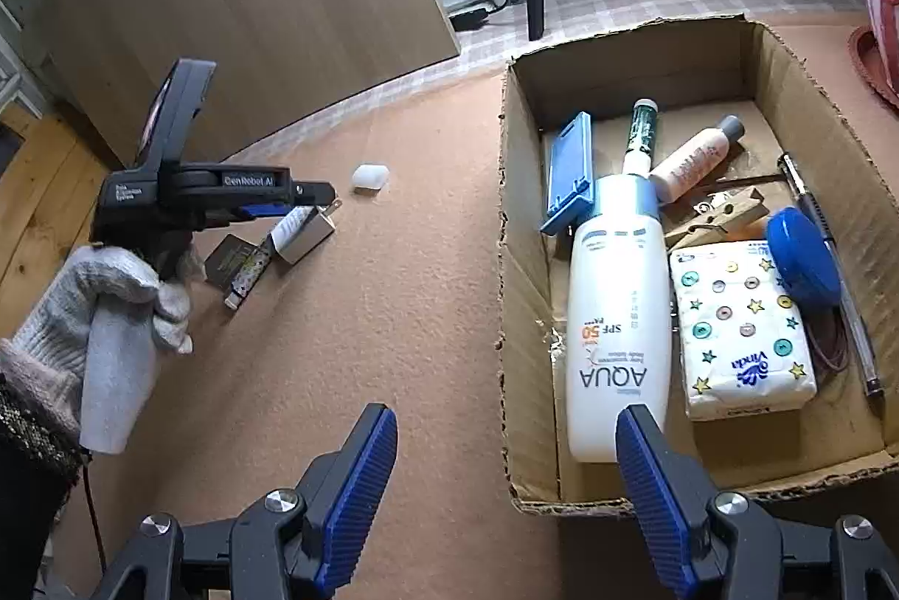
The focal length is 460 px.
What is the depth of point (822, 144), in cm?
18.4
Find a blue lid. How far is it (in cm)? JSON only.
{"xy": [807, 271], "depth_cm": 15.6}
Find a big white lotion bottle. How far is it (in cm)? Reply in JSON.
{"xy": [619, 280], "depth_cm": 19.4}
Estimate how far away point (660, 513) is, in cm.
7.8
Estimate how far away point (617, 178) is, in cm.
22.9
